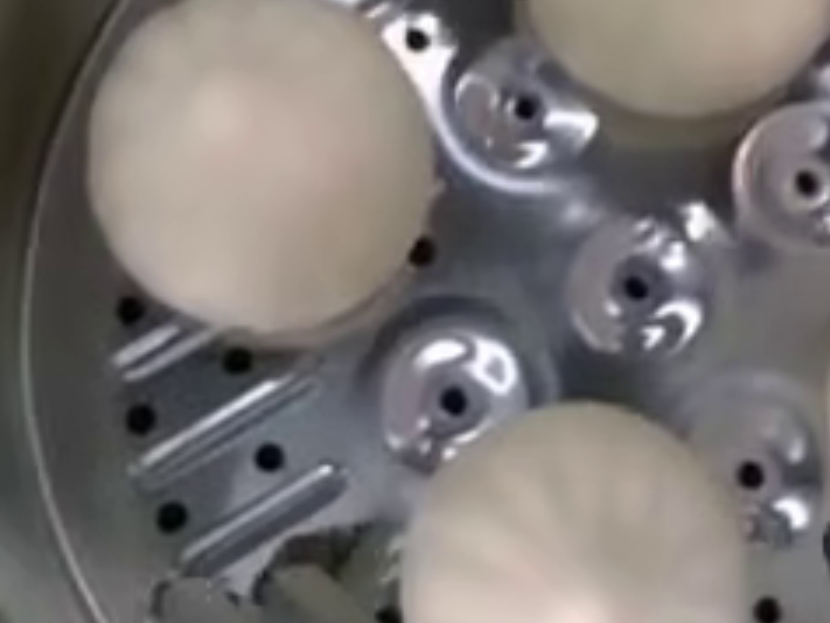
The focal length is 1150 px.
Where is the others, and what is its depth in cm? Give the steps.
Pixel: (257, 152)
Endpoints: (157, 11), (353, 305)
Size in pixels = √((353 − 157)² + (305 − 11)²) = 353 px
Real size ≈ 7.3 cm
Depth = focal length × real size / size in pixels = 1150 × 7.3 / 353 = 23.8 cm
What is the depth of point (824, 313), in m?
0.28
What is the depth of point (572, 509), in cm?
21.9
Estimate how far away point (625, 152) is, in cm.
28.0
